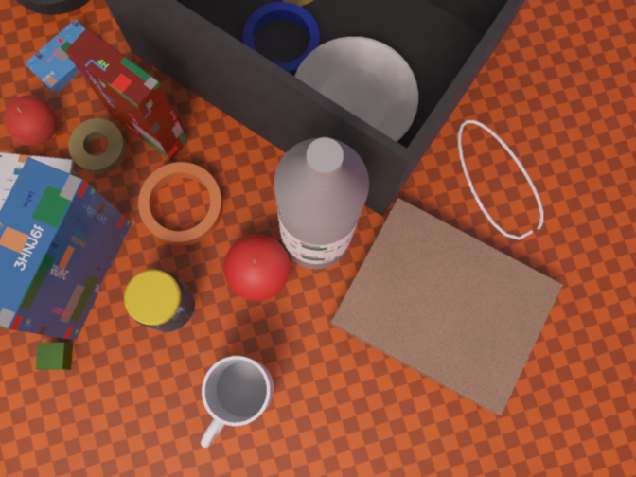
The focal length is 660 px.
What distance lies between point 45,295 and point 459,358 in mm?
465

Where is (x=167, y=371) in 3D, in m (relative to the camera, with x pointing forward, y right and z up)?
(0.802, -0.183, -0.161)

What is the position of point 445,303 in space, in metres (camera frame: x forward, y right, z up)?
(0.796, 0.153, -0.078)

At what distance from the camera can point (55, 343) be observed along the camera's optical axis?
0.775 metres

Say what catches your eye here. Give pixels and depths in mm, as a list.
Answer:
- cube (54, 356): 772 mm
- box (128, 94): 681 mm

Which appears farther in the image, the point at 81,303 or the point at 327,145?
the point at 81,303

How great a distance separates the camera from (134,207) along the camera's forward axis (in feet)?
2.763

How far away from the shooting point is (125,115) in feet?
2.578

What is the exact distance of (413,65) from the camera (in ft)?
2.916

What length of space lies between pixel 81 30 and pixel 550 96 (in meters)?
0.627

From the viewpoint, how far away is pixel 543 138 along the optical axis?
0.876 m

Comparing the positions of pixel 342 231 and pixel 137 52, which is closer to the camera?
pixel 342 231

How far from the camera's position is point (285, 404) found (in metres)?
0.798

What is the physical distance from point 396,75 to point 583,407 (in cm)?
47.7

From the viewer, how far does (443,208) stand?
85.3 cm

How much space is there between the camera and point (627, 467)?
794 mm

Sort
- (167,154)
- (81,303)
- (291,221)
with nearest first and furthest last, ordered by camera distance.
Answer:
(291,221)
(81,303)
(167,154)

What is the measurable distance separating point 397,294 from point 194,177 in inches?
11.60
